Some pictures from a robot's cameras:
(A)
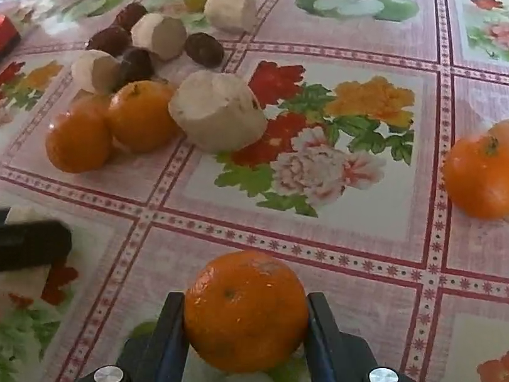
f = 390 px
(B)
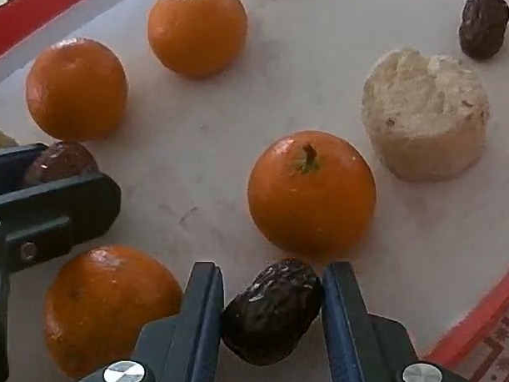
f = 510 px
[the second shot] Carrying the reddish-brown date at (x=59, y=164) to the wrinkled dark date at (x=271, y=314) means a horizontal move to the right in the frame.
